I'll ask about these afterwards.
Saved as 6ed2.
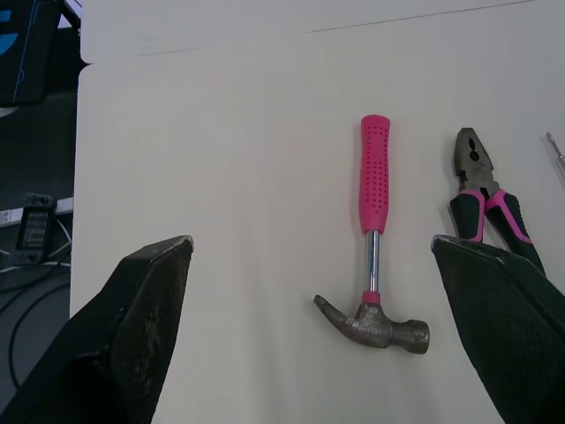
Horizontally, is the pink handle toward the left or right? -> right
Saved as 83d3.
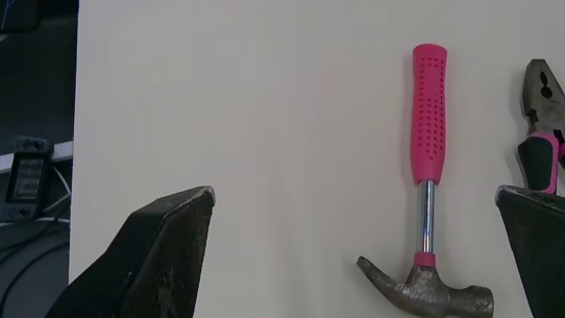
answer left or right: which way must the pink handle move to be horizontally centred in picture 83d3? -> left
